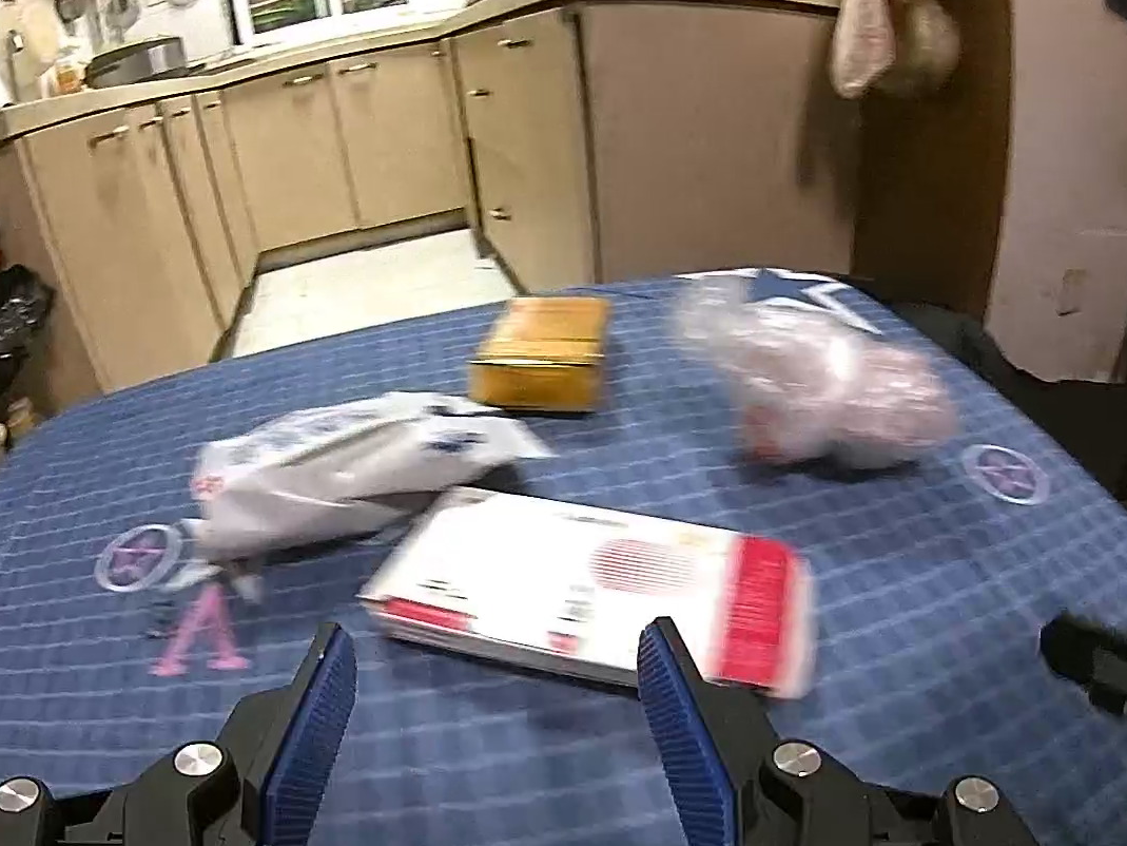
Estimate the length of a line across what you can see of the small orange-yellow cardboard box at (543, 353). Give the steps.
True span ≈ 5.9 cm
Edges: (477, 350), (604, 357)
Span in pixels = sqrt((604 - 477)^2 + (357 - 350)^2) = 127 px
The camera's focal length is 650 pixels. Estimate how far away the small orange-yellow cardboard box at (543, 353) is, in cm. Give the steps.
Distance = focal length * true span / span in pixels = 650 * 5.9 / 127 = 30.2 cm
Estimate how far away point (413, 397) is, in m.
0.258
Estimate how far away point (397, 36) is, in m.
1.884
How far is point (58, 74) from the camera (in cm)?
147.1
